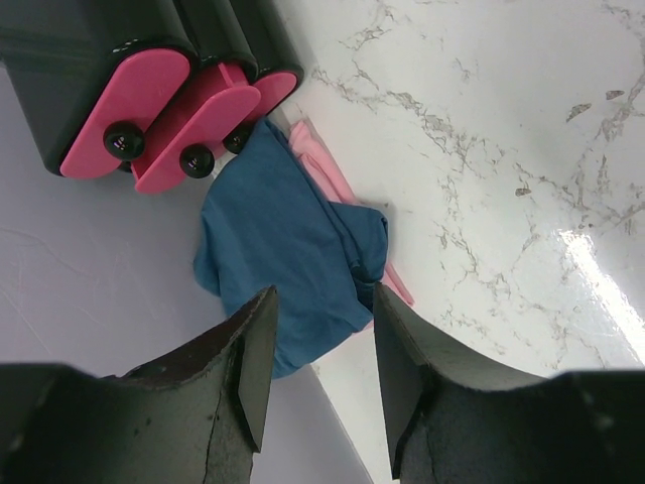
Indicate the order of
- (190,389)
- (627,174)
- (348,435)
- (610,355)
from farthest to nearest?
(348,435)
(610,355)
(627,174)
(190,389)

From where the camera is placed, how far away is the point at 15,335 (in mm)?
331

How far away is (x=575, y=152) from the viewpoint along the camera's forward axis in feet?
0.867

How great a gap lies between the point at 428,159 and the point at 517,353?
0.172 metres

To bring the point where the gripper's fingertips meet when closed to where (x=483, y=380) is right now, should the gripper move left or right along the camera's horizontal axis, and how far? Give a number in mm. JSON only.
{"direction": "right", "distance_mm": 27}

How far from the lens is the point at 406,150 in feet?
1.098

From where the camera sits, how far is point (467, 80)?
0.295 meters

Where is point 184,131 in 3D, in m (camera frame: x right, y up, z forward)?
(-0.116, 0.091, 0.320)

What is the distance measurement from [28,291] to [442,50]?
409 mm

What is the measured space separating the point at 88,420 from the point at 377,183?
334 millimetres

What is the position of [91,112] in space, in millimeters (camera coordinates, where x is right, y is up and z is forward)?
(-172, 95, 285)

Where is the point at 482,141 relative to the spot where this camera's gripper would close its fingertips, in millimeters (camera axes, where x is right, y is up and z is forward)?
(119, 96, 149)

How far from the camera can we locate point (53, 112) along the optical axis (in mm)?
303

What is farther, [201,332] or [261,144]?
[201,332]

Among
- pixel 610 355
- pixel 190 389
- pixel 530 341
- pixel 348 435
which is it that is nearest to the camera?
pixel 190 389

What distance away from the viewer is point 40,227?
15.02 inches

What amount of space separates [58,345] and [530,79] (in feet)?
1.446

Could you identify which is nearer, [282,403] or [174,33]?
[174,33]

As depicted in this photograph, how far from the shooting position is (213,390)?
0.067 m

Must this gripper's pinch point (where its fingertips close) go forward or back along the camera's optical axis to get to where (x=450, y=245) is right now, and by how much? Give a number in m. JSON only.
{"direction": "forward", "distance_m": 0.180}

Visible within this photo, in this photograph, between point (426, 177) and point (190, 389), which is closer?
point (190, 389)

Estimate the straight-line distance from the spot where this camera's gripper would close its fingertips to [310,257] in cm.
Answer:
23.0

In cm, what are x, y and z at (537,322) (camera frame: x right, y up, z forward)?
(16.1, -6.0, 30.1)

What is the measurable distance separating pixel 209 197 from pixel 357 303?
21.4 cm

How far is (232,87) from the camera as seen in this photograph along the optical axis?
294mm

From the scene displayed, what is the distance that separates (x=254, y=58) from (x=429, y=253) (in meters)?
0.216

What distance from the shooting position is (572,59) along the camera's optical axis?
255 millimetres
